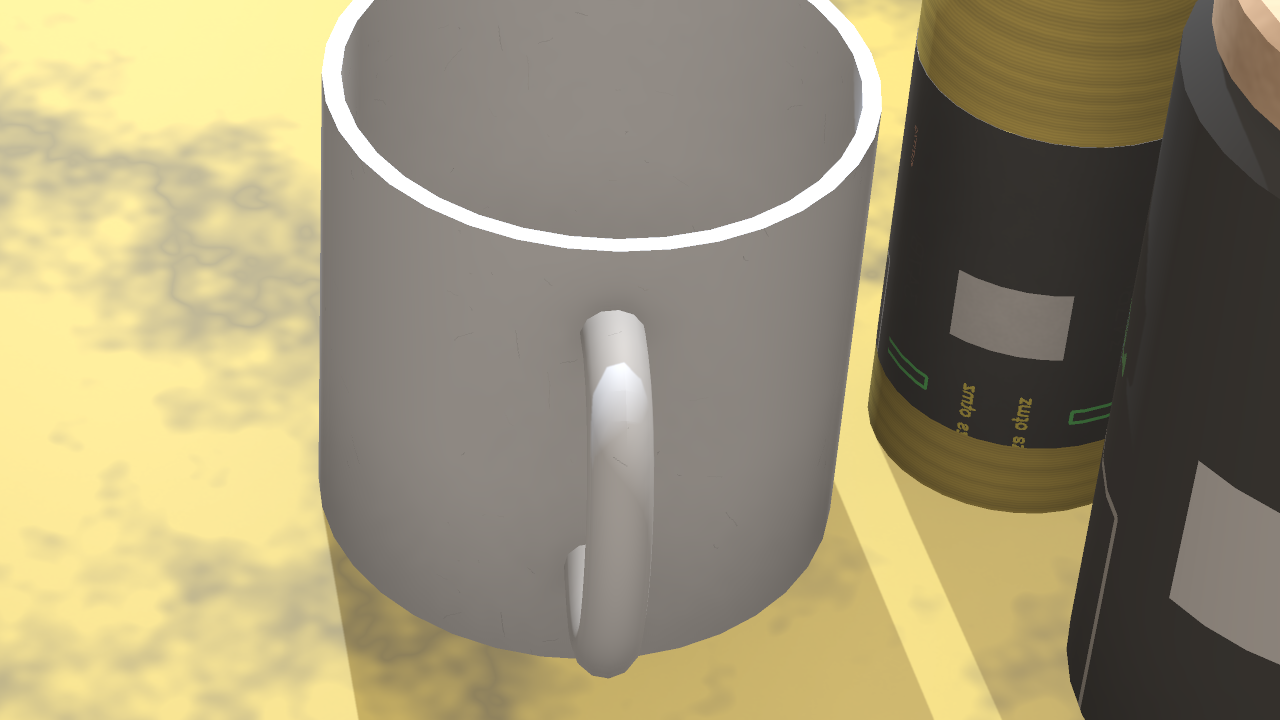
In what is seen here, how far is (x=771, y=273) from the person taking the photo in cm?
55.8

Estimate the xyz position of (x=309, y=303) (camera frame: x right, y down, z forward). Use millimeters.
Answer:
(-60, -10, 664)

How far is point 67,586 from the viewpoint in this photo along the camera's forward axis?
60.4 centimetres

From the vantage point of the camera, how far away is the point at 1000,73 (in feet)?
1.897

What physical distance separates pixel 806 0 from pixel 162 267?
14.1 centimetres

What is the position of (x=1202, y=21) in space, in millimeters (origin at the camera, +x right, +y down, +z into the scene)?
(81, -48, 526)

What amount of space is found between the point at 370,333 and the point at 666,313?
5.2 centimetres

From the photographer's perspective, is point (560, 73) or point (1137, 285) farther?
point (560, 73)

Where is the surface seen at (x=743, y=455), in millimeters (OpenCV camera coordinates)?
(16, 15, 580)

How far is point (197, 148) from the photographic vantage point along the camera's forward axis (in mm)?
697

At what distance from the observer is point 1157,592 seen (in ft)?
1.818

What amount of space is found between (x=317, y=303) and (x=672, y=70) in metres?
0.085

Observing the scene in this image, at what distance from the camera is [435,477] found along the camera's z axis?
0.582 metres

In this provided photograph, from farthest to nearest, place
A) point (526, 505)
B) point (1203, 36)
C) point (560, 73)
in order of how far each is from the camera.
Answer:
point (560, 73), point (526, 505), point (1203, 36)

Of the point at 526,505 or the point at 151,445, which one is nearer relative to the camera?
the point at 526,505

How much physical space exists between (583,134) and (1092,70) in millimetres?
102

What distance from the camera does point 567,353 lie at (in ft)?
1.827

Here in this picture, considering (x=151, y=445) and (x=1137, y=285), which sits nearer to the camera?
(x=1137, y=285)

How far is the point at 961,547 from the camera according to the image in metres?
0.625

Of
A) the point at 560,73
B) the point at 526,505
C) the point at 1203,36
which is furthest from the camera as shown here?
the point at 560,73

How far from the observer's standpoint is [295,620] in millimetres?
601

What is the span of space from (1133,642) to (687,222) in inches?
4.87

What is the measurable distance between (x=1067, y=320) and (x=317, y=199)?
0.156 m
